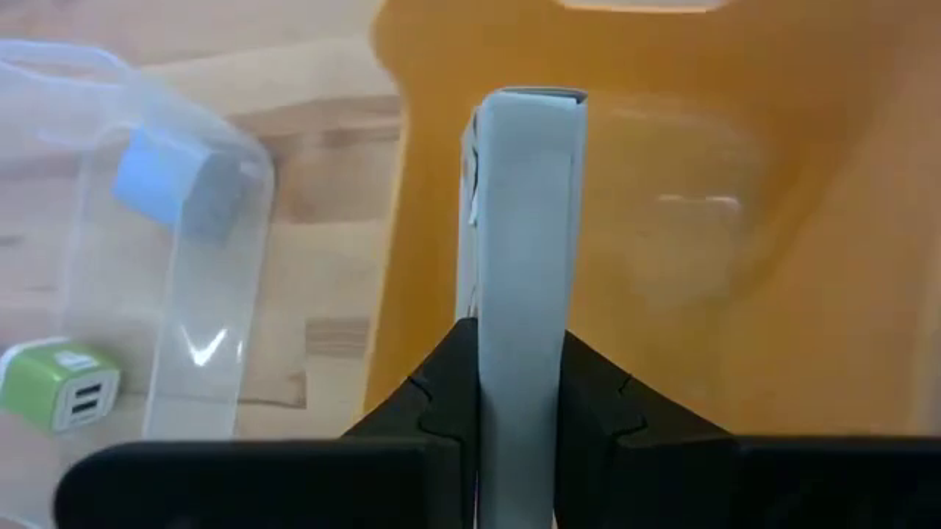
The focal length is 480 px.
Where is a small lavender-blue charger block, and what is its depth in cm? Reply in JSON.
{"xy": [181, 177], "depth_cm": 25.0}
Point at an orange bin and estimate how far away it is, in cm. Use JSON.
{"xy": [756, 299], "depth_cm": 17.8}
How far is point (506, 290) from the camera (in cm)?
7.2
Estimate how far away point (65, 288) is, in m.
0.27
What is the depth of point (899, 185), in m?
0.17
